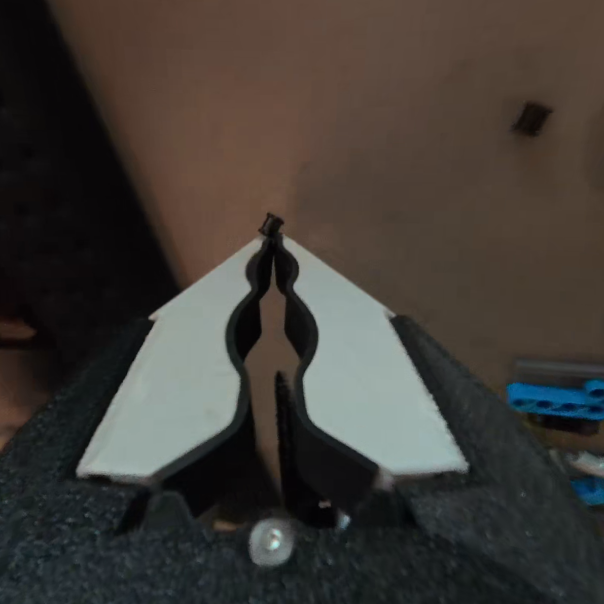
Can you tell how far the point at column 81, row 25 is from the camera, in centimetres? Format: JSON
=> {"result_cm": 14.4}
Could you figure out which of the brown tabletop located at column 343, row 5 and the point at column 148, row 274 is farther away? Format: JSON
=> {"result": "point at column 148, row 274"}
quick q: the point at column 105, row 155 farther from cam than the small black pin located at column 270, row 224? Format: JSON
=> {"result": true}
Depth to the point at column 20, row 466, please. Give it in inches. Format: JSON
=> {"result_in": 2.5}
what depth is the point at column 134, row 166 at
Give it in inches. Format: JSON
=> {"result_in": 6.7}
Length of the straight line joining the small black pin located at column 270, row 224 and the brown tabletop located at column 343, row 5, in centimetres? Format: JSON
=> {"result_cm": 7.0}
